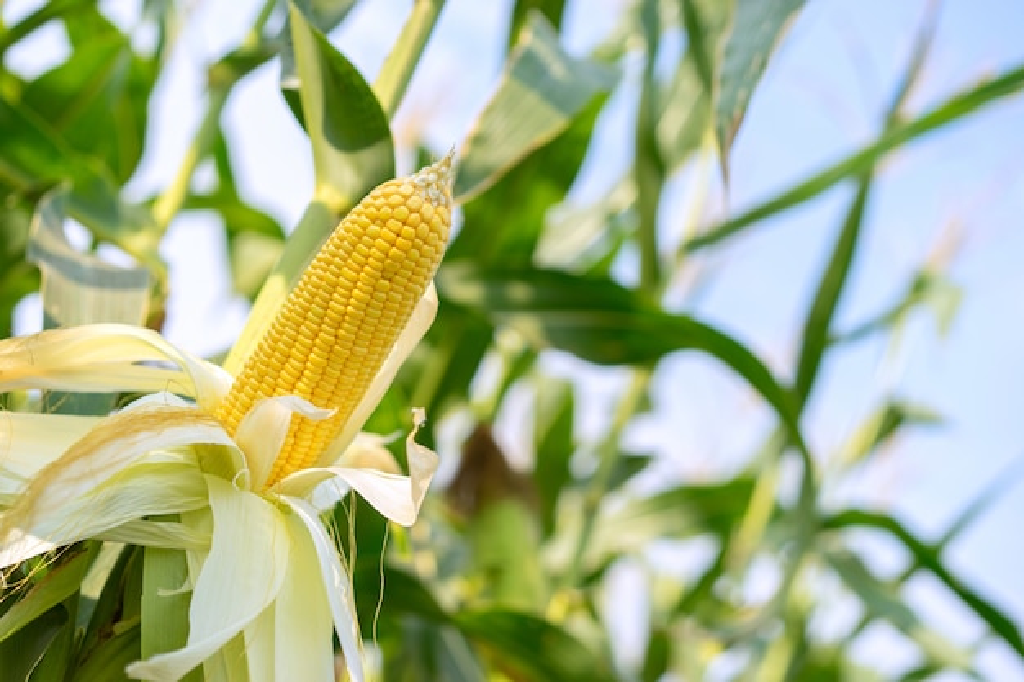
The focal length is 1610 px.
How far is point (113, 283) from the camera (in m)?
0.942
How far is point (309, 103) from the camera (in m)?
0.849
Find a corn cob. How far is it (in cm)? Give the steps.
Location: (347, 311)
Opposite edges: (269, 484), (449, 154)
Apparent size = √((449 − 269)² + (484 − 154)²) = 376 px
True size ≈ 17.6 cm
Distance from the camera = focal length × true size / apparent size = 1610 × 17.6 / 376 = 75.4 cm
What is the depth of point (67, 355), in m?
0.745
